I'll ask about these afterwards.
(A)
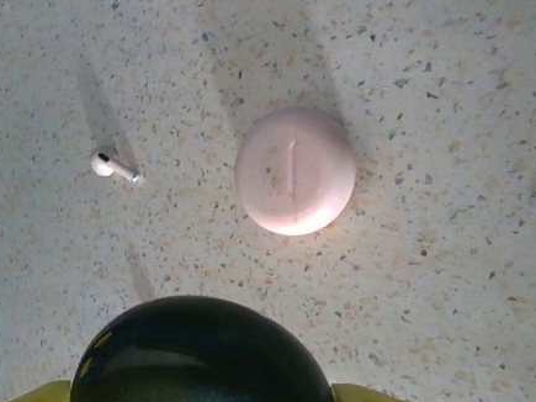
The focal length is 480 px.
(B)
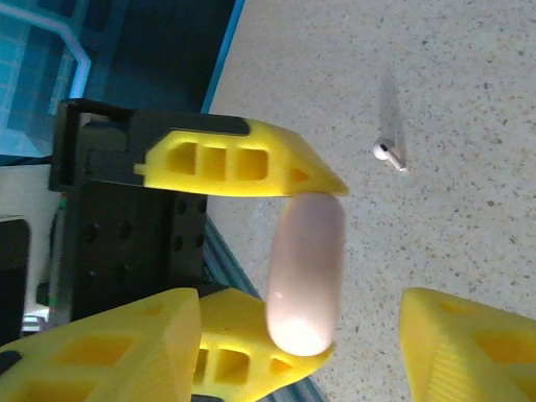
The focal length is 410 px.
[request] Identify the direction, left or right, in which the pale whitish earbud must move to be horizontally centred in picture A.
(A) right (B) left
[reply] A
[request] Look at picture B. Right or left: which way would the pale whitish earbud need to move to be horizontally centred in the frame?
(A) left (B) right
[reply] A
